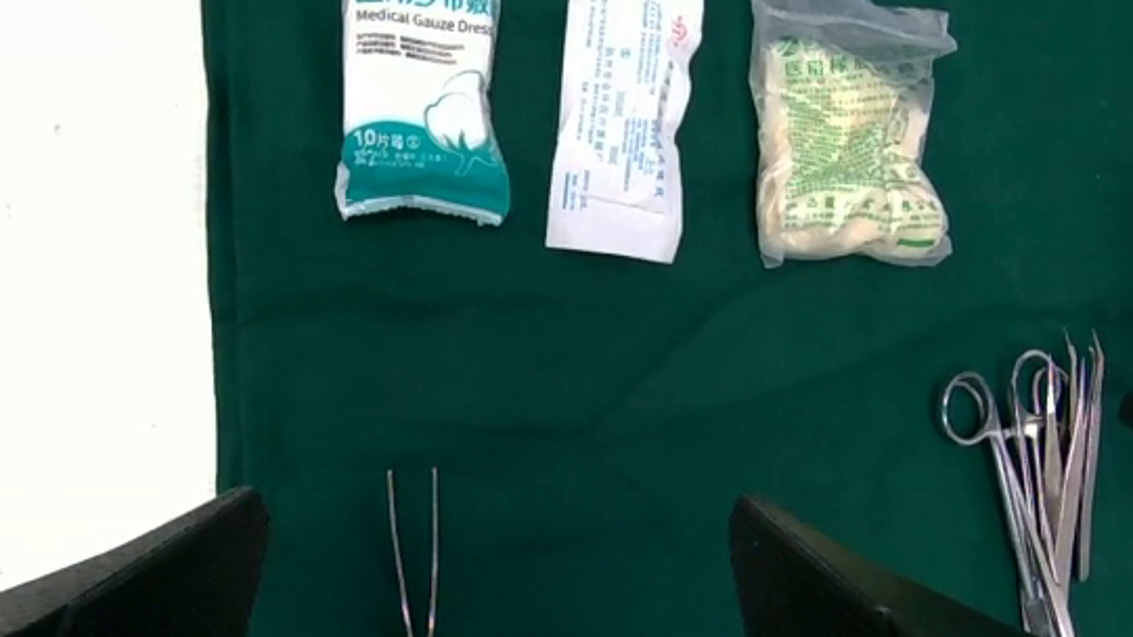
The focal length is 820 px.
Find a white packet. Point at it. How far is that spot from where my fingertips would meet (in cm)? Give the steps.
Where the fingertips would meet: pixel (494, 507), depth ≈ 14.9 cm
White packet: pixel (635, 15), depth ≈ 31.4 cm
Ahead = object depth - fingertip depth = 31.4 - 14.9 = 16.5 cm
Right of the fingertips ≈ 4.8 cm
Down from the fingertips ≈ -16.9 cm
Distance = √(ahead² + right² + down²) = √(16.5² + 4.8² + (-16.9)²) = 24.1 cm
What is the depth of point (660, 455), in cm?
32.1
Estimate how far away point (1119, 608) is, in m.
0.383
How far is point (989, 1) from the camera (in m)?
0.365
